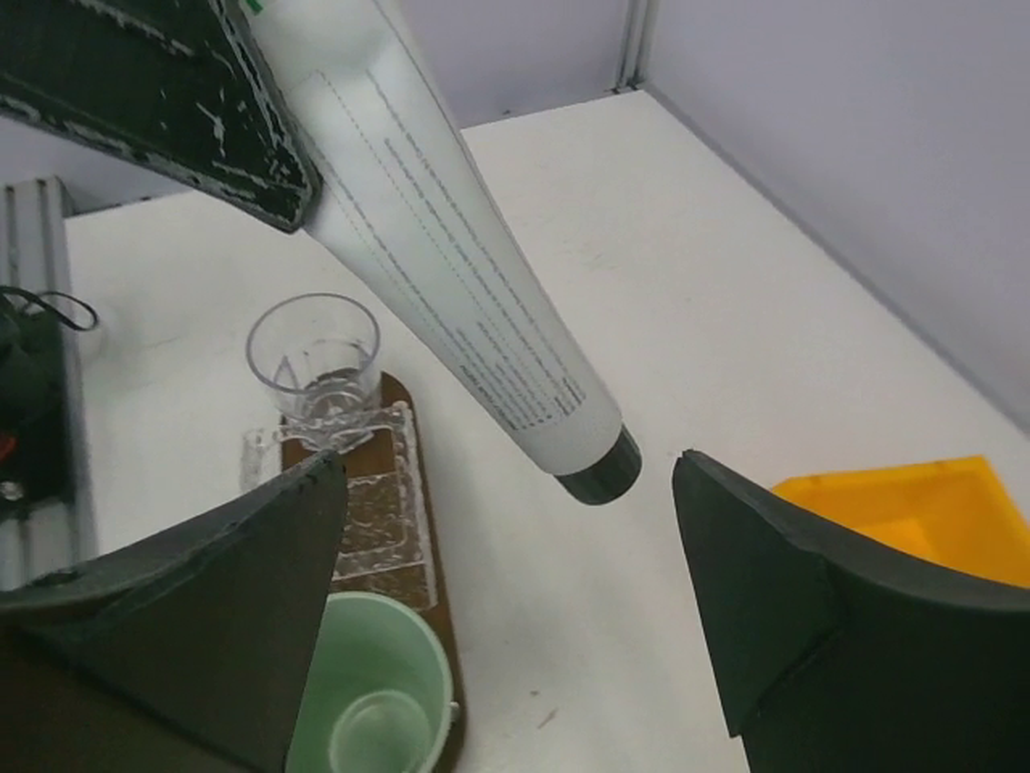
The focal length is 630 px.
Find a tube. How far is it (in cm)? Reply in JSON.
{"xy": [406, 213], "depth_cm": 13.9}
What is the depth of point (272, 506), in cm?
10.5
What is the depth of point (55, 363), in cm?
50.6
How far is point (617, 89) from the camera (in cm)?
88.7
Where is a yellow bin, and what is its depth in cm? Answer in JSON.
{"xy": [945, 514], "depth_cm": 43.9}
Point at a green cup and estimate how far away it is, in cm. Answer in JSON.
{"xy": [377, 709], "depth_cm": 35.7}
